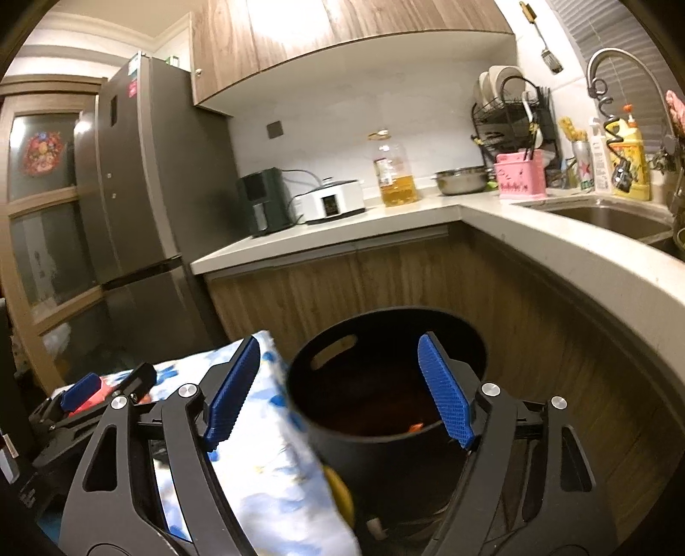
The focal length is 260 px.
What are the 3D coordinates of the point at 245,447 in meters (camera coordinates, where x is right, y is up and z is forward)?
(-0.117, -0.217, 0.254)

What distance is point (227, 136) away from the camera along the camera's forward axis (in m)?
1.230

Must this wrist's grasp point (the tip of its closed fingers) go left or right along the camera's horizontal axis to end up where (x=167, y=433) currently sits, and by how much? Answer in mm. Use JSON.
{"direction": "left", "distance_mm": 51}

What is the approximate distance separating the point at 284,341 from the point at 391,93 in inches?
49.96

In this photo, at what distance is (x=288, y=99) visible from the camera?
3.807ft

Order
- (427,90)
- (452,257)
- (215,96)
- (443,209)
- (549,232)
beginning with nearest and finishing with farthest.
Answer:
(549,232) < (443,209) < (452,257) < (215,96) < (427,90)

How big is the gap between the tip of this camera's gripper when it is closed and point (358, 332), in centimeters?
25.0

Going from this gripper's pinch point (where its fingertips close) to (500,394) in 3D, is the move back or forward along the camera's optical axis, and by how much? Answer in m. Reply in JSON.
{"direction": "back", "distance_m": 0.062}

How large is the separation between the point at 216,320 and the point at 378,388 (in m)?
0.828

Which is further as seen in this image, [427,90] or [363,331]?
[427,90]

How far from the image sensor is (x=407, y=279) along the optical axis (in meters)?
0.804

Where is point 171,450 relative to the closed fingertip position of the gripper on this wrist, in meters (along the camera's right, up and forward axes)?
(-0.046, -0.012, -0.082)

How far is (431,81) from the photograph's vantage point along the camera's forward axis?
1011 mm

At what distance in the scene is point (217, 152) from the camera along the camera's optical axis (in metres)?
1.127

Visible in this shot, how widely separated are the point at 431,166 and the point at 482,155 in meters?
0.289

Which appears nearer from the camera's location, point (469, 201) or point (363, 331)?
point (363, 331)

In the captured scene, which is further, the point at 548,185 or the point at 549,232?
the point at 548,185

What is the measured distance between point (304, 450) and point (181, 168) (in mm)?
1081

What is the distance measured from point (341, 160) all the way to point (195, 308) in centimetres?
96.2

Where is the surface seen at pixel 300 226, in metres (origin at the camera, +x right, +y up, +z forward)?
(-0.170, 0.203, 1.126)

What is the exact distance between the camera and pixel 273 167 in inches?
46.58

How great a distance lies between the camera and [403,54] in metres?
0.873

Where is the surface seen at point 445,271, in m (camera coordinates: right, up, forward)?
(0.333, 0.003, 0.776)

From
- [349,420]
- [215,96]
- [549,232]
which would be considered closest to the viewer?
[549,232]

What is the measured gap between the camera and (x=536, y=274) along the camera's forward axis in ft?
1.125

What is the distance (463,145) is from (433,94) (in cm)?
30.8

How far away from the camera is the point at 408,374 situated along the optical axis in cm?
37.6
